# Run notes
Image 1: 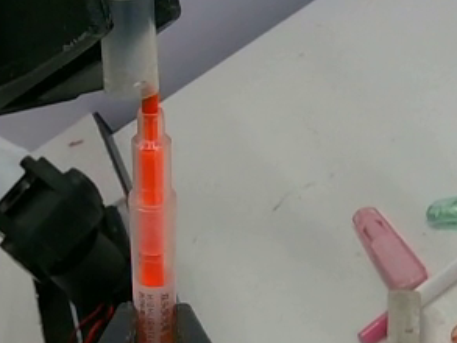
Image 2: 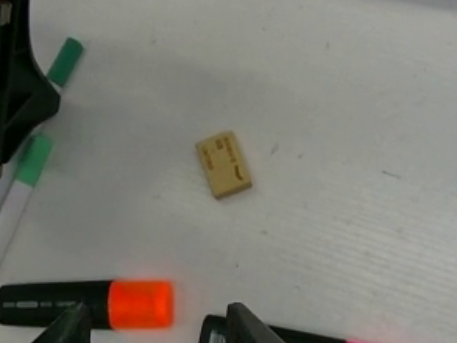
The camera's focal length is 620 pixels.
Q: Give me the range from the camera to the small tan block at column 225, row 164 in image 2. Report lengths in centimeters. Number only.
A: 33.4
